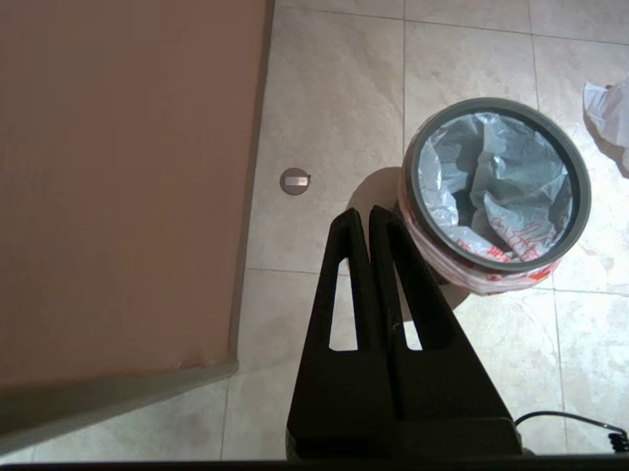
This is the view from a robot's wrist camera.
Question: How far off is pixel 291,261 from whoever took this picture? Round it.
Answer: Around 81 cm.

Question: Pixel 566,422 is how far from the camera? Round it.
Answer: Roughly 75 cm.

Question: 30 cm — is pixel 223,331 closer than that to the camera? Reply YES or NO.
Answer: NO.

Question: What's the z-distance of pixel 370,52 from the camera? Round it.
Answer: The camera is 94 cm from pixel 370,52.

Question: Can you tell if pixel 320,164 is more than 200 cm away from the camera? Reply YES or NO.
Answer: NO.

